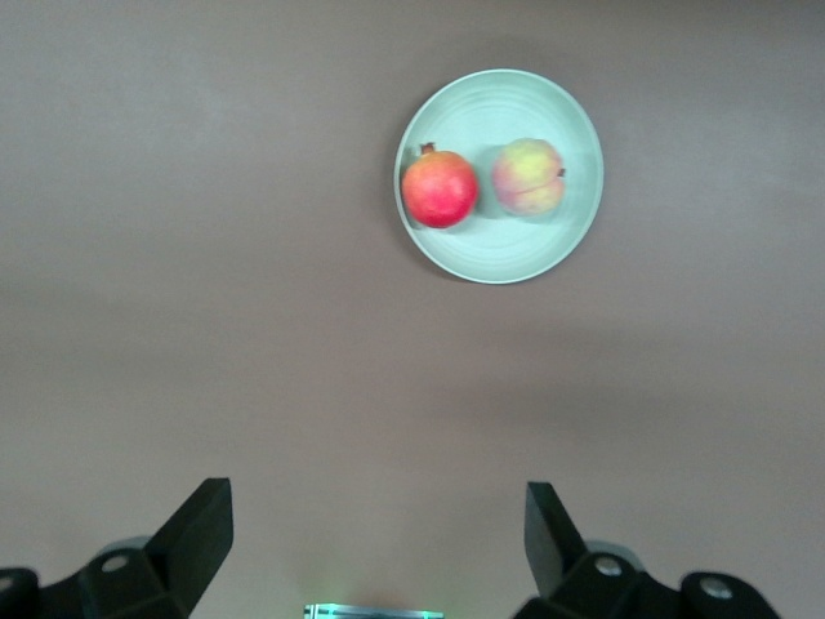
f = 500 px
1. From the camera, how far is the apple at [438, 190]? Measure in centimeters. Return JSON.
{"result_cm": 49.9}
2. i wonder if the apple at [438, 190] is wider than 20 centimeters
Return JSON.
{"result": false}
